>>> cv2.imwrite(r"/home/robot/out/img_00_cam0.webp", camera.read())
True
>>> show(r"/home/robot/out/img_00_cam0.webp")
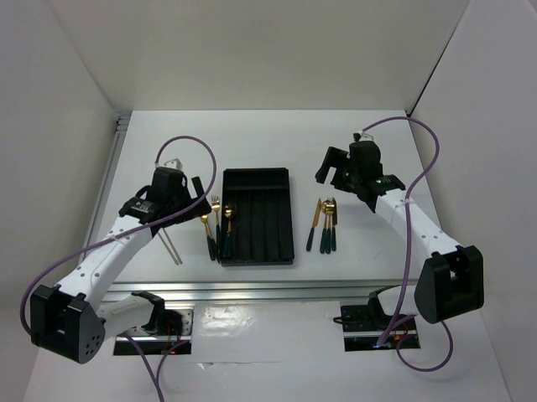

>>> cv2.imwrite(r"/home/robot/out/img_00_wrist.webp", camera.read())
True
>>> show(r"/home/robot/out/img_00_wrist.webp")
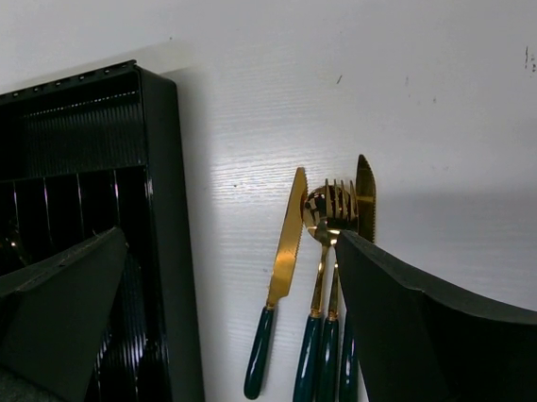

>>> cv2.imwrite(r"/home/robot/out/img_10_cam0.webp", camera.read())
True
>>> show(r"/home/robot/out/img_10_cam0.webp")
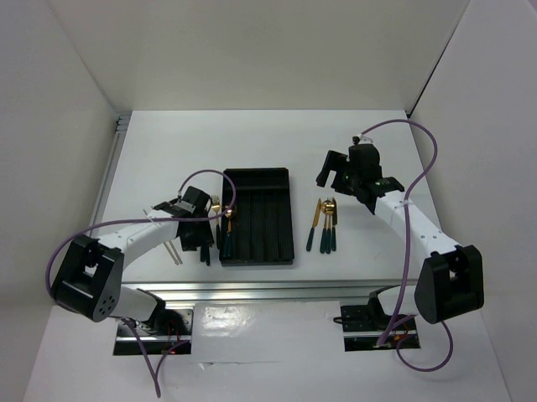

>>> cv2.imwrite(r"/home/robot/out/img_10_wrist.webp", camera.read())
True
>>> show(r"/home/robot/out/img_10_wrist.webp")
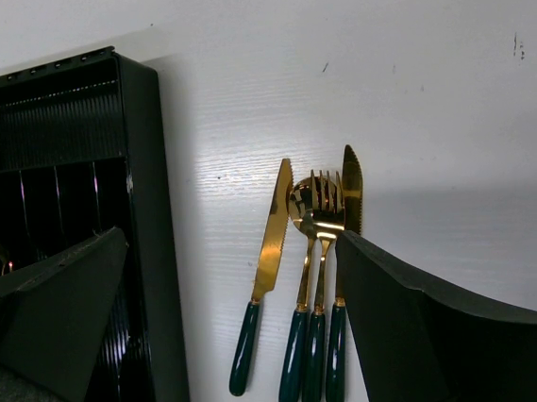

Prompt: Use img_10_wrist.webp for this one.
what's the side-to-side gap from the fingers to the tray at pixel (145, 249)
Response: Left 68 millimeters

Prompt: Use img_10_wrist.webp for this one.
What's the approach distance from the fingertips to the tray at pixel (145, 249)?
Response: Approx. 64 millimeters

